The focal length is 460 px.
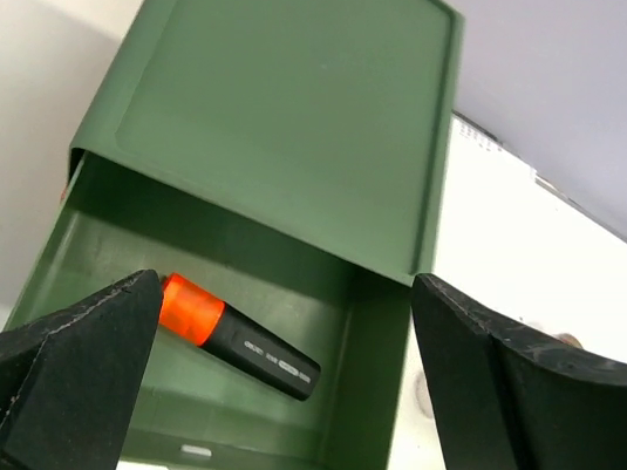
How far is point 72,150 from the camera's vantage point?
0.17 metres

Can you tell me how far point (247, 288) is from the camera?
0.883ft

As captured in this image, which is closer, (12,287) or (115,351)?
(115,351)

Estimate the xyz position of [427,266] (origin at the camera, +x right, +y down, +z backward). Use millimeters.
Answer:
(61, 17, -249)

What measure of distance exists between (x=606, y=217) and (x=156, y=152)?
0.83 meters

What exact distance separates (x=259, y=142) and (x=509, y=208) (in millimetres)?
540

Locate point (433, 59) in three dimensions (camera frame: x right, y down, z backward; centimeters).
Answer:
(7.5, -11.1, -29.0)

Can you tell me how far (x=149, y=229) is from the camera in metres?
0.25

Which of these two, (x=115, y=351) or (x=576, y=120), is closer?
(x=115, y=351)

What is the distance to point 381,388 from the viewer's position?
0.829 ft

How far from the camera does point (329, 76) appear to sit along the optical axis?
0.803ft

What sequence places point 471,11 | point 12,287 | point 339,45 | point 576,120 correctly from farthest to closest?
1. point 576,120
2. point 471,11
3. point 12,287
4. point 339,45

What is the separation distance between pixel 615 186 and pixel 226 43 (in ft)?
2.40

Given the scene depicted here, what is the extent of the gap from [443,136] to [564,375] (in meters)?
0.23

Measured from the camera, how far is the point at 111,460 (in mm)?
114

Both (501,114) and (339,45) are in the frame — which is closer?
(339,45)

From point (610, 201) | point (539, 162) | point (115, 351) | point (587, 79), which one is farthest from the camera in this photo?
point (610, 201)

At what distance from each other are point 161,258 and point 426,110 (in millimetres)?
176

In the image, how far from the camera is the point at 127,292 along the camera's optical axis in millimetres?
123

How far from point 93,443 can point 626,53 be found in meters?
0.61

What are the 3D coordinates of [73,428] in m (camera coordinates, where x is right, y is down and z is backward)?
(-0.050, 0.040, -0.094)

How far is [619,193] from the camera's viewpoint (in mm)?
748

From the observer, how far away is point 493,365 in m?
0.09
